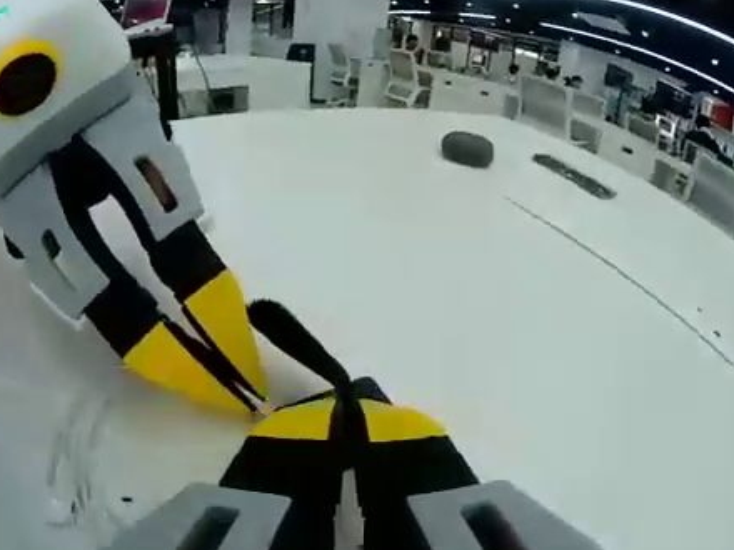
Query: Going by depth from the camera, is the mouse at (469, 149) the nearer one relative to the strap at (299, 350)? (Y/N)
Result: N
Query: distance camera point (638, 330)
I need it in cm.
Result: 20.3 centimetres
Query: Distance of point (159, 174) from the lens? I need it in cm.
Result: 10.8 centimetres
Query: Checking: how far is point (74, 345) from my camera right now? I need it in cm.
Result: 13.3 centimetres
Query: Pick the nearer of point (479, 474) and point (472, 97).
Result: Point (479, 474)
